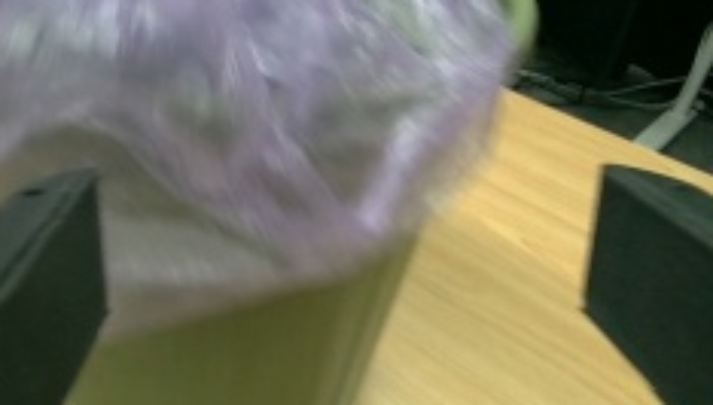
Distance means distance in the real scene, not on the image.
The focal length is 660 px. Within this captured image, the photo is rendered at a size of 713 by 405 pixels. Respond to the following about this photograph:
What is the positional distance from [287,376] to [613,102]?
200.3 cm

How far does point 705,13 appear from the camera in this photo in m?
1.890

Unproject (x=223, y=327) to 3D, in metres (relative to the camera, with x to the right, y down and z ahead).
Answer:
(-0.041, 0.038, 0.204)

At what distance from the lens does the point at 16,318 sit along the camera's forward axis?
0.065 m

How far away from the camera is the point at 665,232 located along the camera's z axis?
0.084m

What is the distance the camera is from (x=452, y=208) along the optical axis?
0.453 m

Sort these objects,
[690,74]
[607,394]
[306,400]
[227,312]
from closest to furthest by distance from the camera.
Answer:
[227,312], [306,400], [607,394], [690,74]

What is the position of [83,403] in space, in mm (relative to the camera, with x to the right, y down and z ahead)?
(-102, 75, 241)

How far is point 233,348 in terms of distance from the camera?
213mm

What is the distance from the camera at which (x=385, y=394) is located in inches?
12.94

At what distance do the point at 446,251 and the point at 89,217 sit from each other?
34.7 centimetres

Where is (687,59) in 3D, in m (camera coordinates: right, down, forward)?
(0.949, -0.419, 1.998)

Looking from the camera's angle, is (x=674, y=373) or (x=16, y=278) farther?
(x=674, y=373)

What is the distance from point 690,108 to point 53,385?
6.997 ft

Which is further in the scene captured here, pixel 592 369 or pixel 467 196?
pixel 467 196

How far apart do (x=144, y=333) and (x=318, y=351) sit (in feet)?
0.204

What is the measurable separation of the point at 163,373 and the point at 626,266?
6.53 inches

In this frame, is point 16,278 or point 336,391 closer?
point 16,278

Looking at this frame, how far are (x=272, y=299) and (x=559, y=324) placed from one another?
23.2cm

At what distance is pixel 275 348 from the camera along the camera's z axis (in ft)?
0.723

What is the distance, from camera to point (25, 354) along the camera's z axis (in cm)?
6.7

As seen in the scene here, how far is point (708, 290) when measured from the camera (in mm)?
78

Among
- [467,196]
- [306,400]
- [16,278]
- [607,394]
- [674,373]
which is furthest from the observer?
[467,196]
